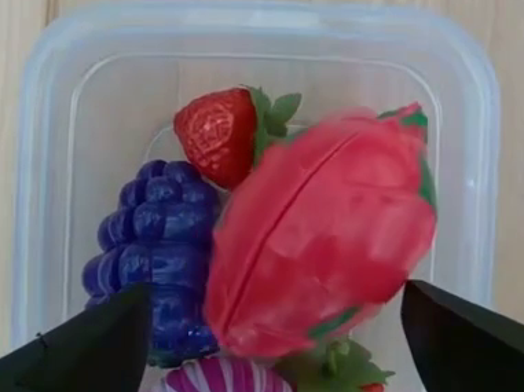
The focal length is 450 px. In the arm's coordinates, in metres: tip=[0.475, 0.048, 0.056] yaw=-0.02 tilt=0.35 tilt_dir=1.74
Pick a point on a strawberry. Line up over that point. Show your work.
Strawberry: at (220, 132)
Spot straight below the gripper: (276, 298)
Gap right in the picture ≈ -0.017 m
Gap up in the picture ≈ 0.046 m
Picture right, in the arm's axes = (cos(yaw), sin(yaw)) = (cos(-0.02), sin(-0.02)) = (1.000, -0.020)
Picture up, in the arm's axes = (-sin(yaw), cos(yaw)) = (0.020, 1.000)
Move = gap right · picture right + gap up · picture up = -0.017 · (1.000, -0.020) + 0.046 · (0.020, 1.000) = (-0.016, 0.046) m
New position = tip + move = (0.475, 0.048) + (-0.016, 0.046) = (0.459, 0.094) m
Distance to move = √((-0.016)² + 0.046²) = 0.049 m
Already lined up (within 0.02 m)? 0.049 ≥ 0.02, so no
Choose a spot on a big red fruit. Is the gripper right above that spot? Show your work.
Big red fruit: at (321, 235)
Spot straight below the gripper: (276, 298)
Gap right in the picture ≈ 0.010 m
Gap up in the picture ≈ 0.016 m
Picture right, in the arm's axes = (cos(yaw), sin(yaw)) = (cos(-0.02), sin(-0.02)) = (1.000, -0.020)
Picture up, in the arm's axes = (-sin(yaw), cos(yaw)) = (0.020, 1.000)
Move = gap right · picture right + gap up · picture up = 0.010 · (1.000, -0.020) + 0.016 · (0.020, 1.000) = (0.010, 0.016) m
New position = tip + move = (0.475, 0.048) + (0.010, 0.016) = (0.485, 0.064) m
Distance to move = √(0.010² + 0.016²) = 0.019 m
Lined up (within 0.02 m)? 0.019 < 0.02, so yes
